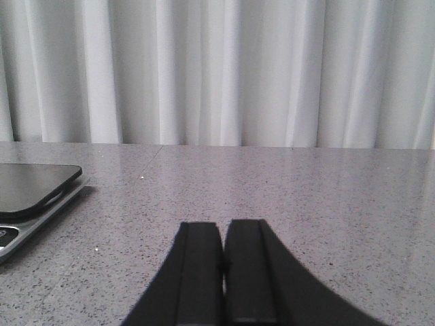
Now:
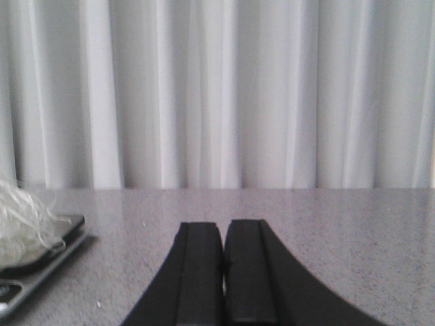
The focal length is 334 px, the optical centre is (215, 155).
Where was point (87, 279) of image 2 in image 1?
[85, 226]
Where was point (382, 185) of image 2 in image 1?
[383, 145]
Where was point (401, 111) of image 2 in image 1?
[409, 69]
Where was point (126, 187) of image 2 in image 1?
[124, 141]
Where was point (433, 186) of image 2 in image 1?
[433, 148]
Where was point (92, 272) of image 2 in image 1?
[90, 220]
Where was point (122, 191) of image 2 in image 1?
[119, 145]
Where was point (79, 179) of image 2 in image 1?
[76, 134]
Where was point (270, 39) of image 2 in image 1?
out of view
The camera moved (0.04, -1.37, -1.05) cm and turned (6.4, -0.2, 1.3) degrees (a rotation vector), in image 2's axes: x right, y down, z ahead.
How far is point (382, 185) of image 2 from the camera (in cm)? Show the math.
Match in image 1: (383, 145)
Lens distortion: small
Without the rotation = (383, 145) rotated by (-6.4, 0.2, -1.3) degrees = (385, 179)
Parallax in y = 179 - 185 = -6 px, too small to triangulate
Depth by eye ~ 74.9 cm
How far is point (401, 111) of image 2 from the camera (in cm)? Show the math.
Match in image 1: (409, 69)
Lens distortion: small
Without the rotation = (409, 69) rotated by (-6.4, 0.2, -1.3) degrees = (405, 103)
Parallax in y = 103 - 111 = -8 px, too small to triangulate
Depth by eye ~ 71.9 cm
